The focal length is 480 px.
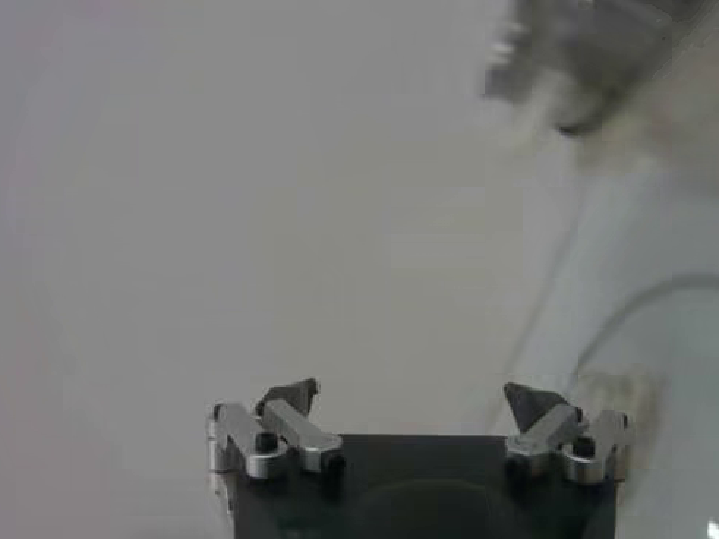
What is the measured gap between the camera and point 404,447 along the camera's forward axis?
0.546ft

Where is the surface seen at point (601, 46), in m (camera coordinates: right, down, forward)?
(0.140, -0.129, 0.268)

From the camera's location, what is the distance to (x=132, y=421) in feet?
2.314

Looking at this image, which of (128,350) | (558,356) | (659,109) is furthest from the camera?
(128,350)

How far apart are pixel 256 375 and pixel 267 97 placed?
385mm

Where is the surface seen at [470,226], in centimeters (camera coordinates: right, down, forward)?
(15.7, -6.1, 66.9)

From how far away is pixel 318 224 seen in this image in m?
0.674

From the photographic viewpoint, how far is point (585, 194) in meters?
0.646

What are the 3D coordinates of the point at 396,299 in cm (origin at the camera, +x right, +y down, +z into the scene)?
(5.3, 4.2, 68.1)

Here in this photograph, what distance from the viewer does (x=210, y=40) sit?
25.80 inches

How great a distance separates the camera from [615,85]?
0.286 metres

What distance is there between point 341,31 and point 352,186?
0.207 meters

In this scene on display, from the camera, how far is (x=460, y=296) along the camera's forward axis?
0.679 meters

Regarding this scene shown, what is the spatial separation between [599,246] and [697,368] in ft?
0.788

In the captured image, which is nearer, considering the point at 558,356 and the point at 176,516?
the point at 558,356

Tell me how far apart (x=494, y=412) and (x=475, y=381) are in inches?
2.17

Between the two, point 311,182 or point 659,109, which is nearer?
point 659,109

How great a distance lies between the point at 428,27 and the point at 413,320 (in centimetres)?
40.1

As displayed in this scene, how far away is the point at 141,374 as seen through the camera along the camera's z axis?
69.9cm

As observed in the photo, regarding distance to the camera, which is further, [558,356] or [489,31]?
[489,31]

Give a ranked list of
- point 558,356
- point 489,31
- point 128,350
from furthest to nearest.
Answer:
1. point 128,350
2. point 489,31
3. point 558,356

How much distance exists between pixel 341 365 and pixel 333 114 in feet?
1.142

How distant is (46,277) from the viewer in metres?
0.690
